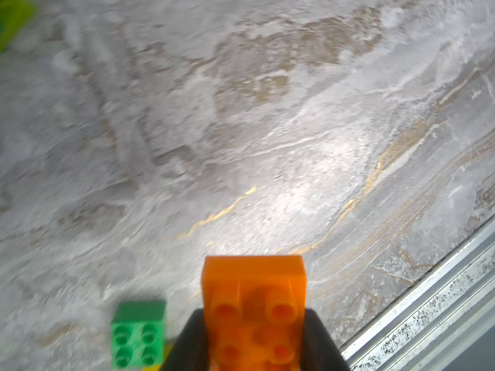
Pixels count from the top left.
Please check if the lime brick at (138, 317)'s width goes beyond 0.061 metres. (yes/no) no
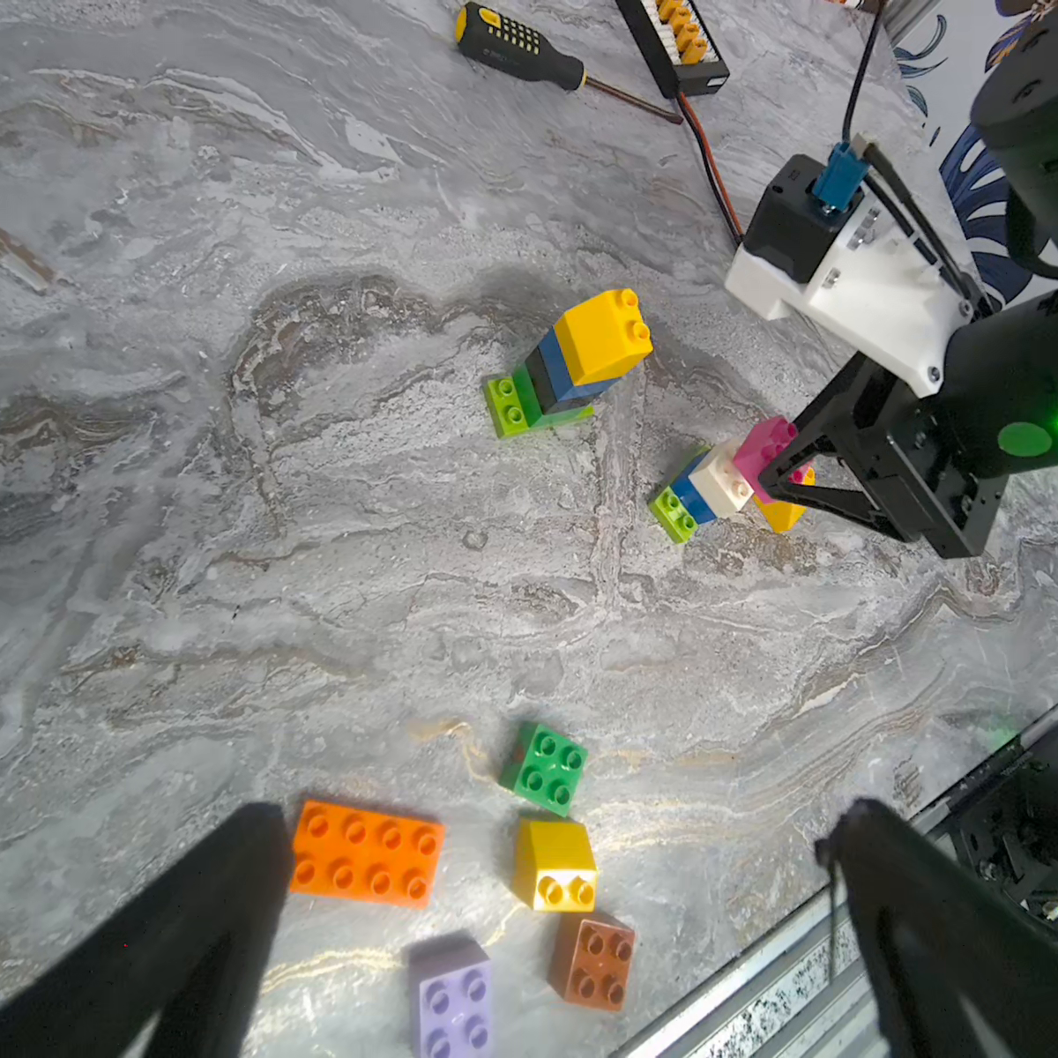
Please check if the yellow brick at (599, 328)'s width goes beyond 0.064 metres. (yes/no) no
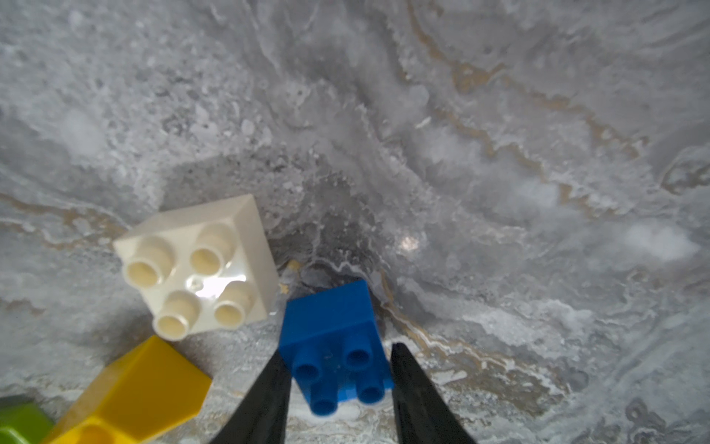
Please check if the blue brick's width goes beyond 0.01 metres. (yes/no) yes
